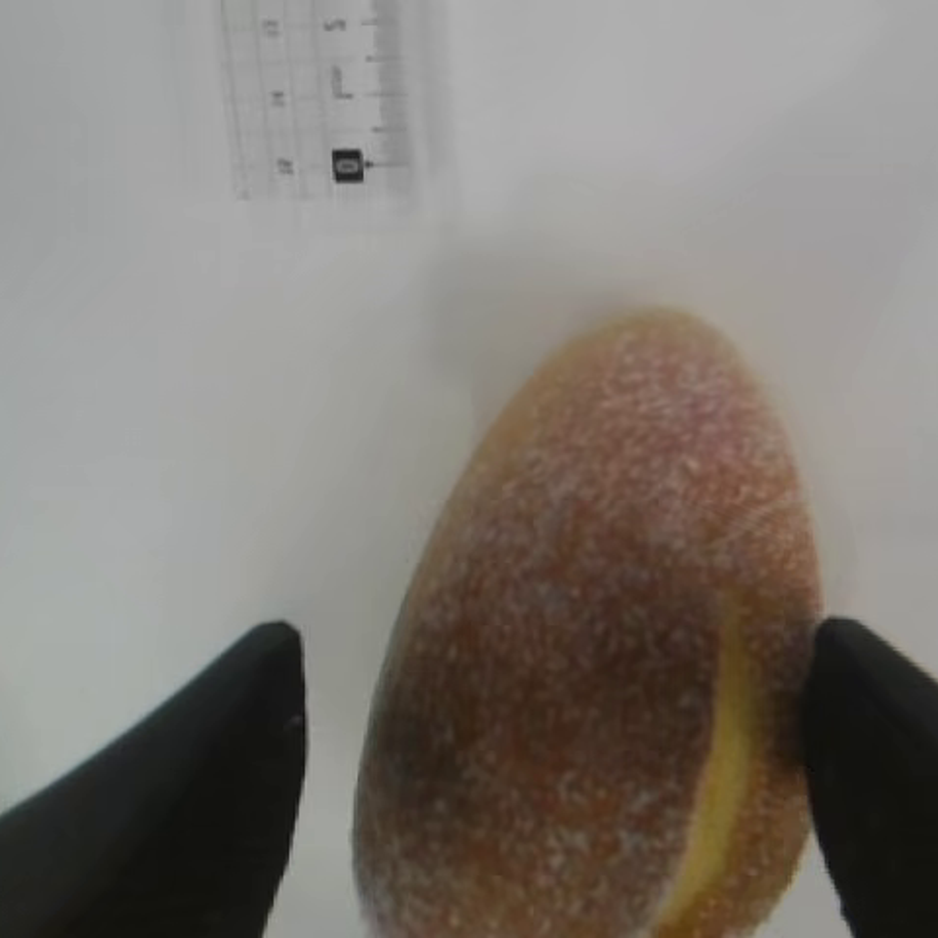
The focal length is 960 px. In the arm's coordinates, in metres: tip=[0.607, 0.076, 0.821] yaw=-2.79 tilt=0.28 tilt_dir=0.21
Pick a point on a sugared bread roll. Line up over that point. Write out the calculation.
Sugared bread roll: pixel (595, 645)
Where the gripper would land: (553, 690)
Gap right in the picture ≈ 0.006 m
Gap up in the picture ≈ 0.012 m
Picture right, in the arm's axes = (cos(yaw), sin(yaw)) = (cos(-2.79), sin(-2.79)) = (-0.939, -0.344)
Picture up, in the arm's axes = (-sin(yaw), cos(yaw)) = (0.344, -0.939)
Move = gap right × picture right + gap up × picture up = 0.006 × (-0.939, -0.344) + 0.012 × (0.344, -0.939) = (-0.002, -0.013) m
Goal = tip + move = (0.607, 0.076) + (-0.002, -0.013) = (0.605, 0.063) m
Length of the move = √((-0.002)² + (-0.013)²) = 0.013 m
Lined up already (within 0.02 m)? 0.013 < 0.02, so yes
